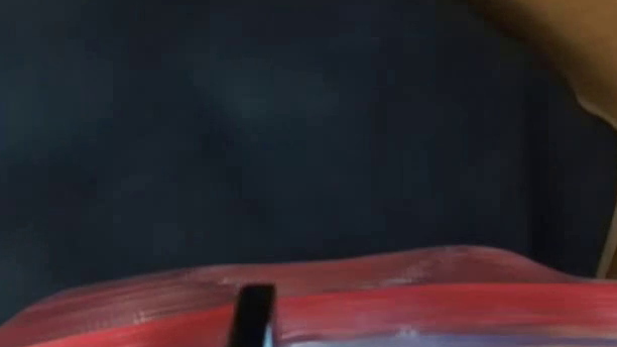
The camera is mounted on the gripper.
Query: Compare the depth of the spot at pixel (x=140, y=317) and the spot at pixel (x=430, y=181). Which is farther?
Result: the spot at pixel (x=430, y=181)
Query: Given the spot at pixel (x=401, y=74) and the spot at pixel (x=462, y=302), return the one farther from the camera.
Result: the spot at pixel (x=401, y=74)
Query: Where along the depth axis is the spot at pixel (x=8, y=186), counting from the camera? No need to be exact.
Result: approximately 0.17 m
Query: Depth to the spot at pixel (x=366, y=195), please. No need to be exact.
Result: approximately 0.20 m
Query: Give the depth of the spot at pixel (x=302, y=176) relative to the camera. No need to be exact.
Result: approximately 0.20 m
